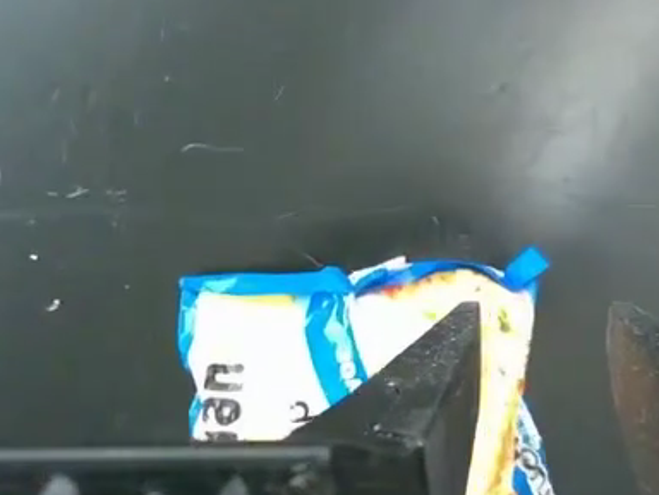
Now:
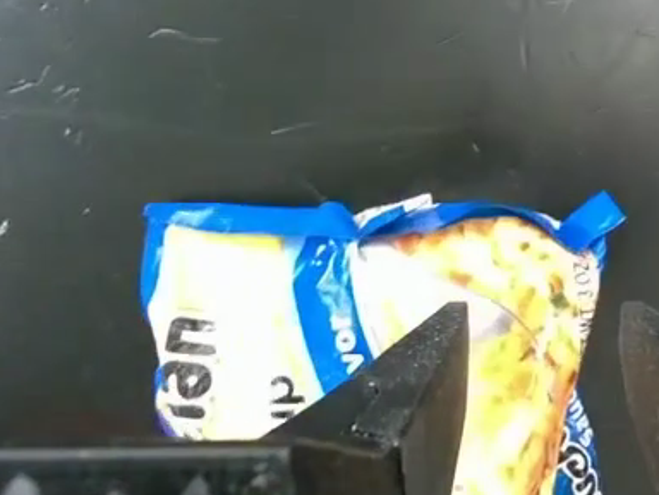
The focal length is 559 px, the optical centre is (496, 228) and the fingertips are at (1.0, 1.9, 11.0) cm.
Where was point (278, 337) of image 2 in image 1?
[294, 371]
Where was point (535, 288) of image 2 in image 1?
[487, 320]
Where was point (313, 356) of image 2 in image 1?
[323, 384]
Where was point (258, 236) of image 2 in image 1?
[274, 295]
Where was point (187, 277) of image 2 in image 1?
[218, 331]
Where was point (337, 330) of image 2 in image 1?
[341, 362]
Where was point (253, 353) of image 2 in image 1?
[275, 385]
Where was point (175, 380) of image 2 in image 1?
[213, 412]
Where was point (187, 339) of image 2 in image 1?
[220, 380]
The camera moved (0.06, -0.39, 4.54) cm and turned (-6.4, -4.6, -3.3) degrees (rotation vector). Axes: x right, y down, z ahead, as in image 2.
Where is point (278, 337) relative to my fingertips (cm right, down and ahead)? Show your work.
Match in image 1: (294, 371)
Lens distortion: small
Corrected for the turn = (294, 371) rotated by (6.4, 4.6, 3.3) degrees = (341, 293)
Shift in x = 341 − 278 = 63 px
Pixels from centre = 341 − 496 = -155 px
Depth = (focal length × move right − pixels from centre × move ahead) / shift = (559 × 0.06 − (-155) × 4.54) / 63 = (33.54 − (-703.7)) / 63 = 737.24 / 63 = 11.7 cm
Right of the camera = (x − centre x) × depth / focal length = (278 − 496) × 11.7 / 559 = -4.6 cm
Down from the camera = (y − centre y) × depth / focal length = (337 − 228) × 11.7 / 559 = 2.3 cm
Offset = (right, down, depth) − fingertips = (-4.6, 2.3, 11.7) − (1.0, 1.9, 11.0) = (-5.6, 0.4, 0.7) cm
If I closed now, would that point be between the fingertips? no
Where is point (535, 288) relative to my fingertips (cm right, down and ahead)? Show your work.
Match in image 1: (487, 320)
Lens distortion: small
Corrected for the turn = (487, 320) rotated by (6.4, 4.6, 3.3) degrees = (528, 257)
Shift in y = 257 − 288 = -31 px
Pixels from centre = 257 − 228 = 29 px
Depth = (focal length × move down − pixels from centre × move ahead) / shift = (559 × (-0.39) − 29 × 4.54) / (-31) = (-218.01 − 131.66) / (-31) = -349.67 / (-31) = 11.3 cm
Right of the camera = (x − centre x) × depth / focal length = (535 − 496) × 11.3 / 559 = 0.8 cm
Down from the camera = (y − centre y) × depth / focal length = (288 − 228) × 11.3 / 559 = 1.2 cm
Offset = (right, down, depth) − fingertips = (0.8, 1.2, 11.3) − (1.0, 1.9, 11.0) = (-0.2, -0.7, 0.3) cm
If I closed now, would that point be between the fingertips? maybe
